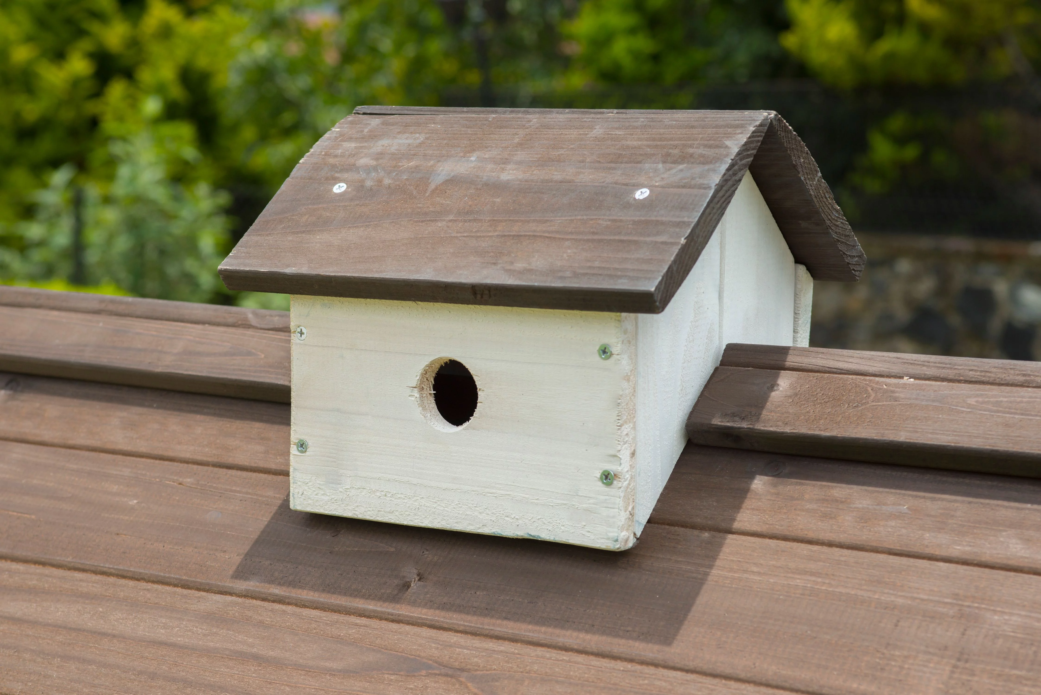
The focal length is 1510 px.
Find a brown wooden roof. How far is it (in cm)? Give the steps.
Position in the image: (533, 205)
Opposite edges: (252, 226), (825, 190)
Size in the image = sqrt((825 - 252)^2 + (226 - 190)^2) = 574 px
Real size ≈ 23.7 cm
Distance from the camera = focal length * real size / size in the image = 1510 * 23.7 / 574 = 62.3 cm
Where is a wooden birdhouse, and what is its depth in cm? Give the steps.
Position in the image: (528, 304)
Opposite edges: (294, 377), (835, 205)
Size in the image = sqrt((835 - 294)^2 + (377 - 205)^2) = 568 px
Real size ≈ 23.6 cm
Distance from the camera = focal length * real size / size in the image = 1510 * 23.6 / 568 = 62.7 cm
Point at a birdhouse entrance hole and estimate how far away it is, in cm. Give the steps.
Position in the image: (448, 394)
Opposite edges: (442, 357), (451, 430)
Size in the image = sqrt((451 - 442)^2 + (430 - 357)^2) = 74 px
Real size ≈ 3.6 cm
Distance from the camera = focal length * real size / size in the image = 1510 * 3.6 / 74 = 73.5 cm
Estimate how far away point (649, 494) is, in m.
0.619
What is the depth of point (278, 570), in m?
0.640
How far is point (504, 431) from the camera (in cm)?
61.8
